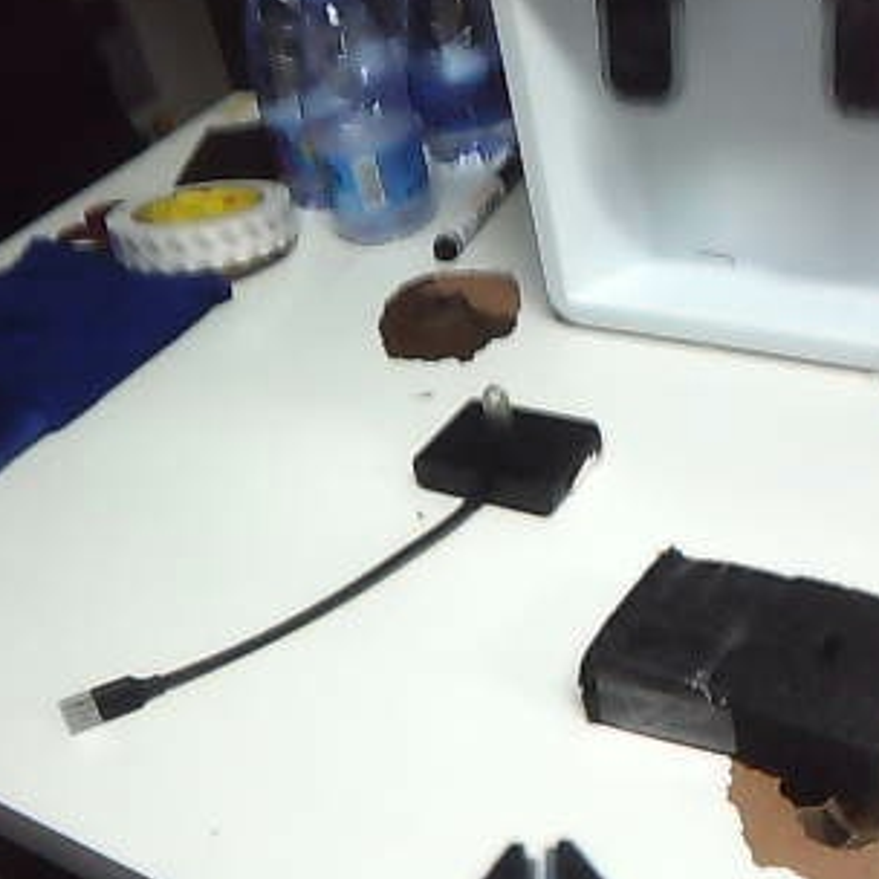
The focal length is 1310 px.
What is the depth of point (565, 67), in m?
0.60
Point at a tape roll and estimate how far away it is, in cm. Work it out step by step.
Location: (232, 224)
Endpoints: (108, 228), (296, 228)
Span in pixels = 296 - 108 = 188 px
Actual span ≈ 11.2 cm
Depth = focal length · actual span / span in pixels = 1310 · 11.2 / 188 = 78.0 cm
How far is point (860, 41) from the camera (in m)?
0.50
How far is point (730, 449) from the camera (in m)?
0.57
